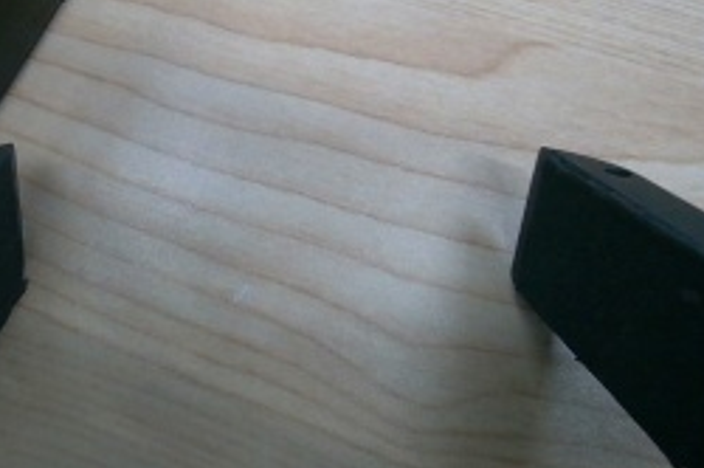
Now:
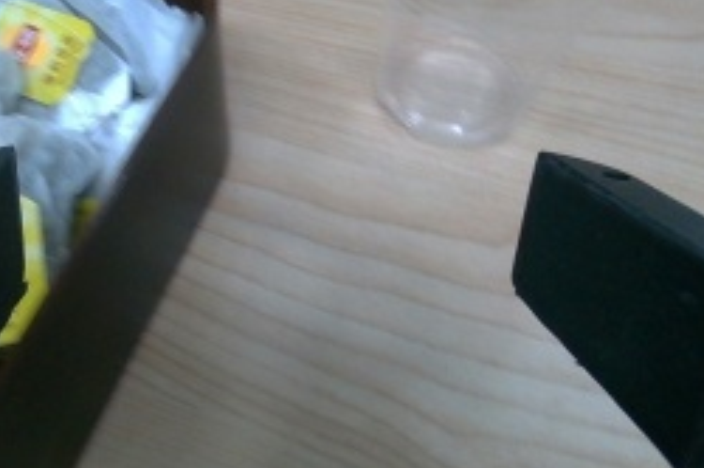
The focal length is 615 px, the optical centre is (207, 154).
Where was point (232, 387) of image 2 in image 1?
[68, 295]
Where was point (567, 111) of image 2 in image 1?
out of view
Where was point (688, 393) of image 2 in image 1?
on the gripper
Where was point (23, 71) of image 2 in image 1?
out of view
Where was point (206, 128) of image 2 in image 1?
out of view
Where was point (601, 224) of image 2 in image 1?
on the gripper
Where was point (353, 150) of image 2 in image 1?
out of view
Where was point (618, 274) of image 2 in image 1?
on the gripper
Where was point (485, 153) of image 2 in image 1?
out of view
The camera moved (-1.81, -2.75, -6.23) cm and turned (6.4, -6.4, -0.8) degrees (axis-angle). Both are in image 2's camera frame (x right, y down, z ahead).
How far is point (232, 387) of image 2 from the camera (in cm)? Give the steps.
Same point in image 1: (68, 295)
Lens distortion: small
Without the rotation = (68, 295) rotated by (-6.4, 6.4, 0.8) degrees = (133, 365)
Shift in x = 133 - 232 = -99 px
Pixels from centre = 133 - 207 = -74 px
Depth = (focal length * move right - pixels from centre * move ahead) / shift = (615 * (-1.81) - (-74) * (-6.23)) / (-99) = (-1113.15 - 461.02) / (-99) = -1574.17 / (-99) = 15.9 cm
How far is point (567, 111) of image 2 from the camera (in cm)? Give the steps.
Same point in image 1: out of view, so can't triangulate
Depth by eye: about 19.8 cm
